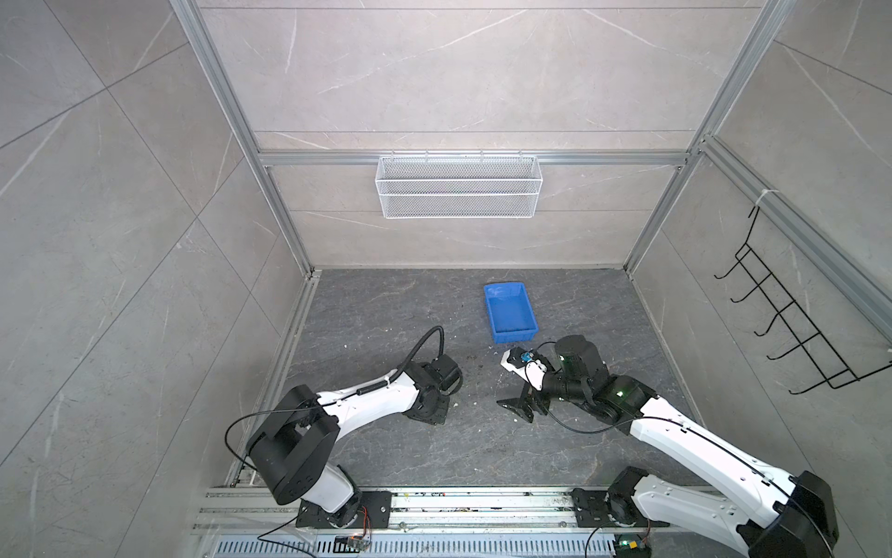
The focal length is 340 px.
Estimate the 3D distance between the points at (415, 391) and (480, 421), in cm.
35.1
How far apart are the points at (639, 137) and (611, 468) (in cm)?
86.0
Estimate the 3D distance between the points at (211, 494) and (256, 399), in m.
0.25
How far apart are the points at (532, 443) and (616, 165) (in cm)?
80.1
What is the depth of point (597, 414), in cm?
56.5
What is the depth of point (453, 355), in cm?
100.3
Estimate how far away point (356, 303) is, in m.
1.13
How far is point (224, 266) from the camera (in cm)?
84.5
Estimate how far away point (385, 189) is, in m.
0.91
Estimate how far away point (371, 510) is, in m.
0.75
